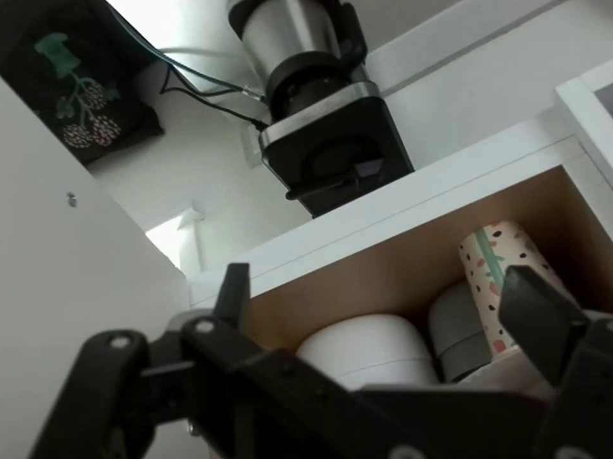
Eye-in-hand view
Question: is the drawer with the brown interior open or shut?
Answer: The drawer is open.

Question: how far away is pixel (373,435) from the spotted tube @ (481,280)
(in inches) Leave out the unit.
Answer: 14.8

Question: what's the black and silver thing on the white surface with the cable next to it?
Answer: a small kitchen appliance

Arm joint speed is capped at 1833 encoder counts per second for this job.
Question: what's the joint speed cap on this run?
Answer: It's capped at 1833 encoder counts per second.

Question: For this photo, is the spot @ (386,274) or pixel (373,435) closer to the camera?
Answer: pixel (373,435)

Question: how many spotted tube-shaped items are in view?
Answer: just one

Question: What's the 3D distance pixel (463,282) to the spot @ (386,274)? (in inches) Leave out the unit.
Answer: 4.6

